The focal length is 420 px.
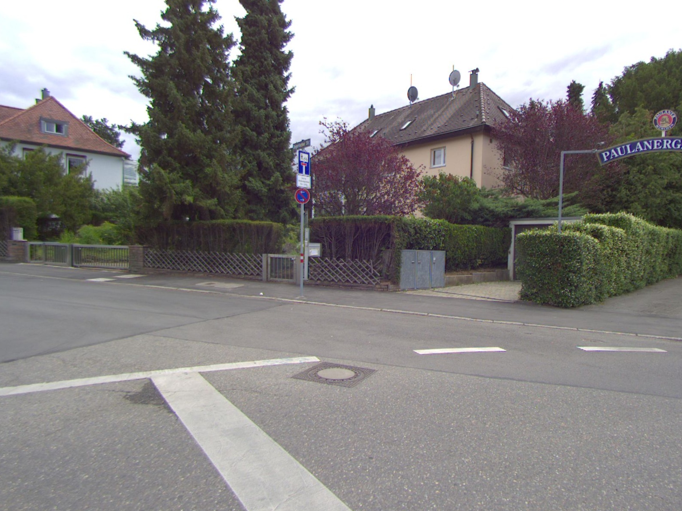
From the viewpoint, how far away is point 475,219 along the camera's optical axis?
55.0 ft

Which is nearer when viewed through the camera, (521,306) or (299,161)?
(521,306)

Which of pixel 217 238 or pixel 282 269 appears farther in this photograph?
pixel 217 238

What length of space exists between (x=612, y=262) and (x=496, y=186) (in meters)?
7.62

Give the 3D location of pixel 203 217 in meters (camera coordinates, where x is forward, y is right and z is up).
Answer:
(17.54, -5.53, 1.47)

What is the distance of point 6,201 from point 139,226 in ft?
25.3

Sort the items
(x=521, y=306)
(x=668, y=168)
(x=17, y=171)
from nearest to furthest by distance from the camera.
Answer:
(x=521, y=306) < (x=668, y=168) < (x=17, y=171)

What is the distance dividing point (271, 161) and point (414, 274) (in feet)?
26.8

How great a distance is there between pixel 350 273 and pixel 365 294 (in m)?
1.65

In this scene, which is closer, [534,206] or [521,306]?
[521,306]

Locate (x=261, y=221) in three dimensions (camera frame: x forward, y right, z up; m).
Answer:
(15.04, -2.77, 1.15)

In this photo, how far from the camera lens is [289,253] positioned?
16.6 m

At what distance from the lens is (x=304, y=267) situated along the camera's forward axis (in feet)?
46.7

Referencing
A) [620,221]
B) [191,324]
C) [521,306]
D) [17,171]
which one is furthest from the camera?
[17,171]

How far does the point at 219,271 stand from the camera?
1570 cm

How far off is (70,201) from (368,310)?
902 inches

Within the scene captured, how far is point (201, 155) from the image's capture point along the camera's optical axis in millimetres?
16118

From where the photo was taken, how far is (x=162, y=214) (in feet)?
51.9

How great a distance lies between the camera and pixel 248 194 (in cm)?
1804

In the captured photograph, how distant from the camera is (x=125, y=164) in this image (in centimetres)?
3553

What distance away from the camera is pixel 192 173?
16.6m

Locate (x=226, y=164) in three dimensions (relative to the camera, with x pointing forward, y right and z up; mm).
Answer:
(18793, -4967, 3786)

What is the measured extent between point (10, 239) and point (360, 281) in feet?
57.6
